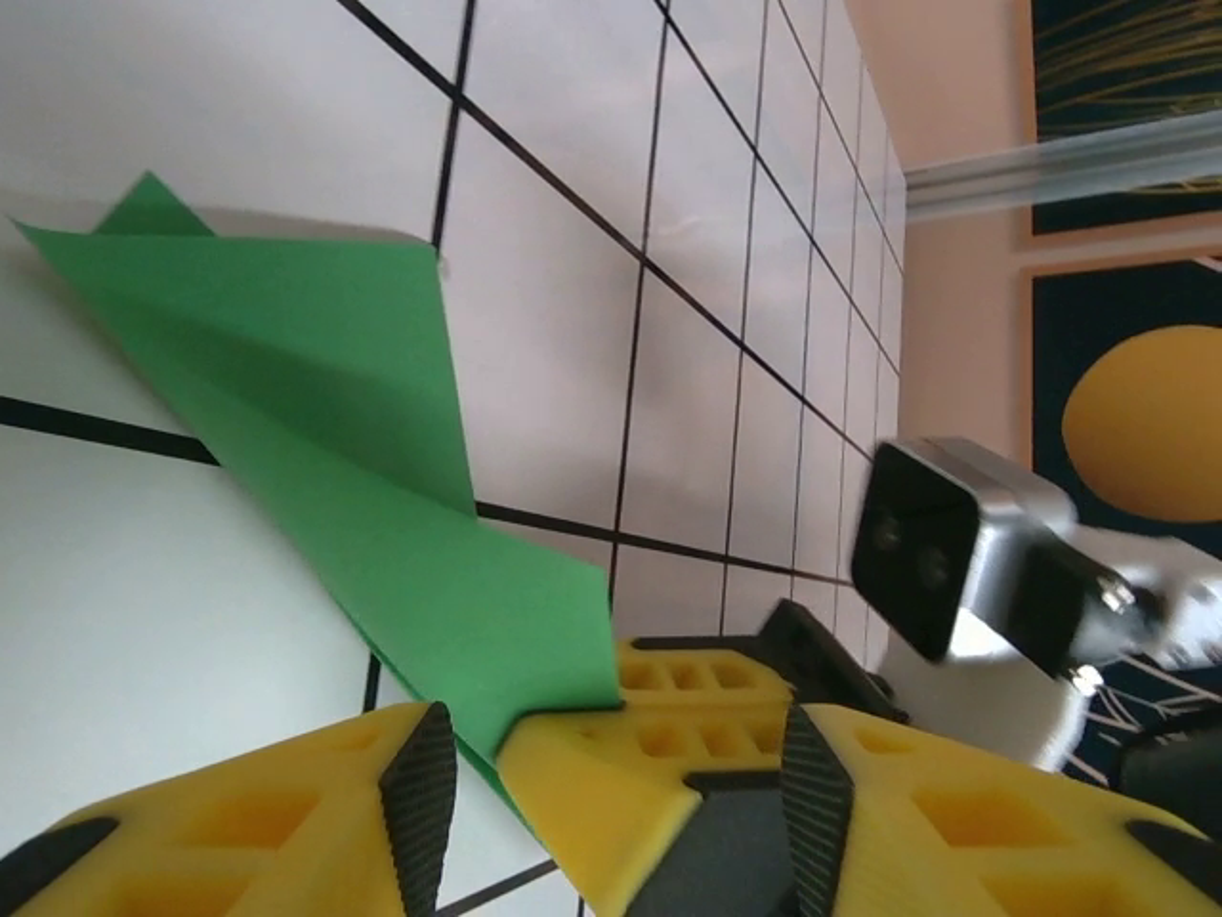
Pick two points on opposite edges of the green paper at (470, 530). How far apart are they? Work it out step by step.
Physical span ≈ 11.6 cm
Edges: (226, 239), (616, 703)
Span in pixels = √((616 - 226)² + (703 - 239)²) = 606 px
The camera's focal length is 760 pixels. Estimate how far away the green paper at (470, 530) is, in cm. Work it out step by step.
Distance from the camera = focal length × physical span / span in pixels = 760 × 11.6 / 606 = 14.5 cm
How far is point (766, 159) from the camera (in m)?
0.39
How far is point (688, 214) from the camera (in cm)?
30.5
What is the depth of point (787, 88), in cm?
41.4
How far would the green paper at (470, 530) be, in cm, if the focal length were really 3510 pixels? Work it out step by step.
Distance from the camera = focal length × physical span / span in pixels = 3510 × 11.6 / 606 = 67.2 cm
